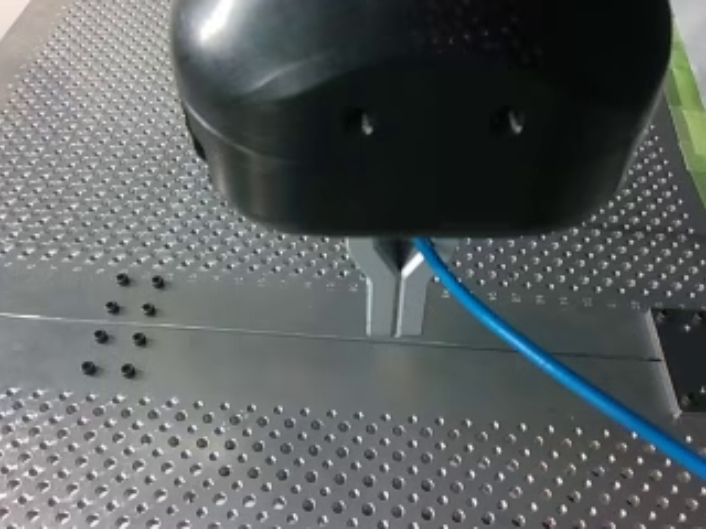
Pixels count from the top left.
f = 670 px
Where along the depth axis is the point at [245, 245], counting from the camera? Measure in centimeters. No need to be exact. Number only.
61
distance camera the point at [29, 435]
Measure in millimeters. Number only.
474
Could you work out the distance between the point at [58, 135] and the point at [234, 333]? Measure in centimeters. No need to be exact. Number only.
33
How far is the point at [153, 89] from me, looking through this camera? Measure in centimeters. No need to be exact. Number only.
77
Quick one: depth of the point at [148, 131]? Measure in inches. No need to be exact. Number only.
28
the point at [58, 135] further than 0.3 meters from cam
yes
